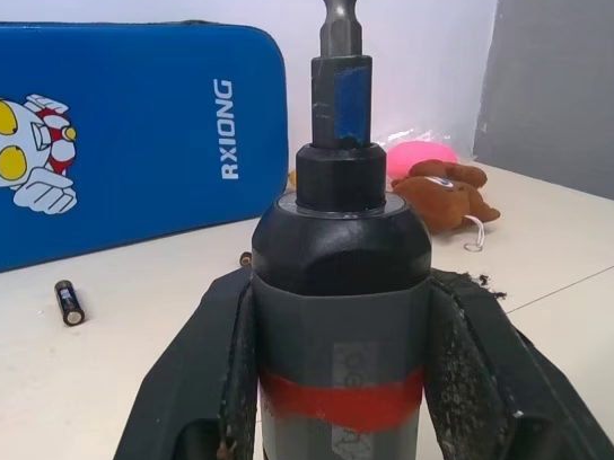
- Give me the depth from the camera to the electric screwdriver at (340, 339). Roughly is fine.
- About 8 cm
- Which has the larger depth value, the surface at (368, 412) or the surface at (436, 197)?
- The surface at (436, 197)
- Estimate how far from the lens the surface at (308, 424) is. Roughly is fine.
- About 8 cm
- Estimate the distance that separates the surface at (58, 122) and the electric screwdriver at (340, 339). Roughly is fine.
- About 34 cm
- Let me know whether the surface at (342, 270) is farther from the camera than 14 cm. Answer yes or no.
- No
